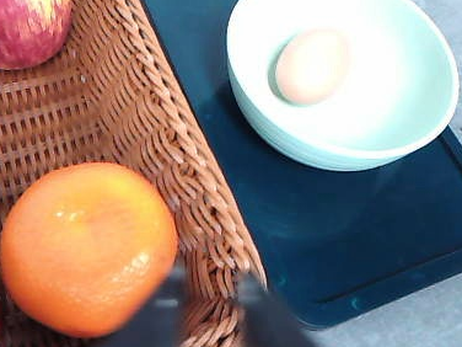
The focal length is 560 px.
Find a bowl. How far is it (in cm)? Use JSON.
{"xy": [393, 101], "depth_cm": 35.7}
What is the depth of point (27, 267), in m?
0.227
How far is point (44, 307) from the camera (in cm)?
22.6
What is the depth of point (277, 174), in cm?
34.5
